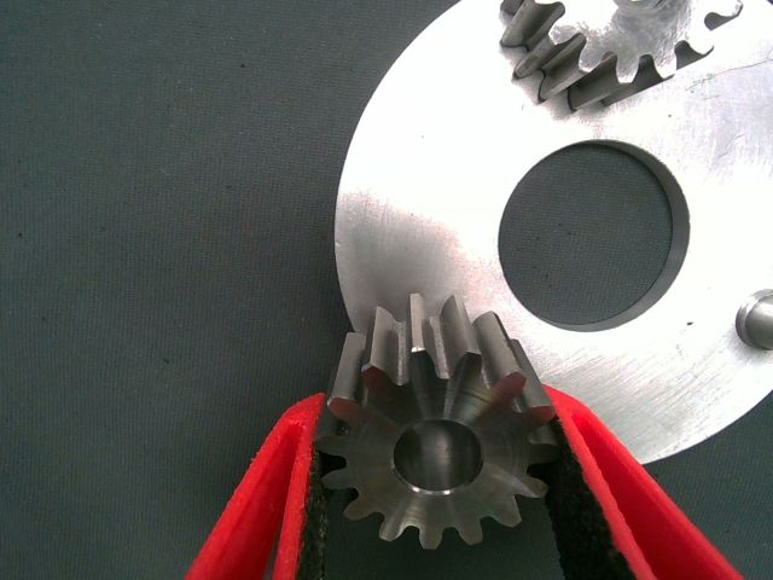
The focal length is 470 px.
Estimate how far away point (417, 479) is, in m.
0.082
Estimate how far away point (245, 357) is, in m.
0.137
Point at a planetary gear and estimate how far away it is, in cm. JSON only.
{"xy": [439, 425], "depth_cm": 8.0}
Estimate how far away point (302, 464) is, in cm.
7.3
